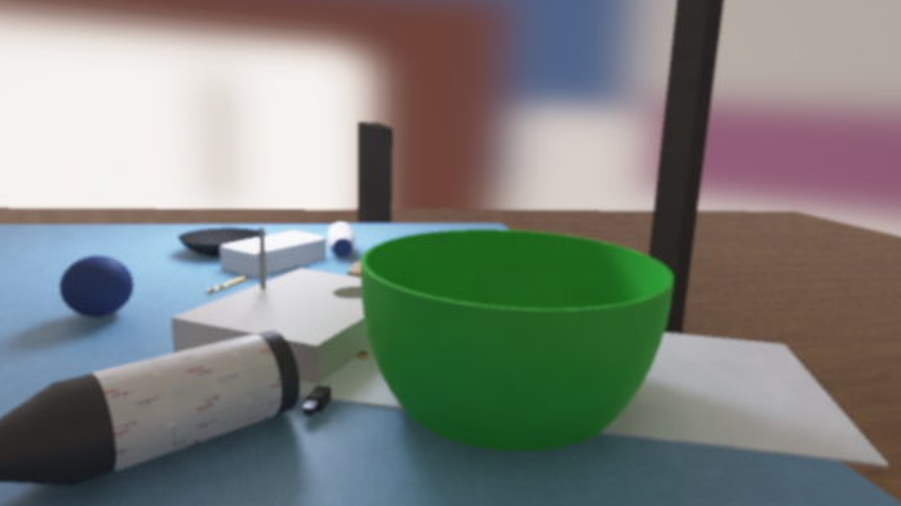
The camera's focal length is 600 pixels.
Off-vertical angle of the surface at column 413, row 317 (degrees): 2
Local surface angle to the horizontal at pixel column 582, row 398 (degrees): 74
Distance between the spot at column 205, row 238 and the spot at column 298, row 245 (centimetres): 20
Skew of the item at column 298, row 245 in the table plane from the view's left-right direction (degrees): 57
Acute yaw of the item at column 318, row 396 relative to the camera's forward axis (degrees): 10
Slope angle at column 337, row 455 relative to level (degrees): 0
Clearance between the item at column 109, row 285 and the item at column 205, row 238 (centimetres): 20
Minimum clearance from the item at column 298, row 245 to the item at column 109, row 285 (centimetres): 16
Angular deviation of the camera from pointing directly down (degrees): 76
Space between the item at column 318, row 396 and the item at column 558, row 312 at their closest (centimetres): 4
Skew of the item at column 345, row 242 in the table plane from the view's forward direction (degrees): 12
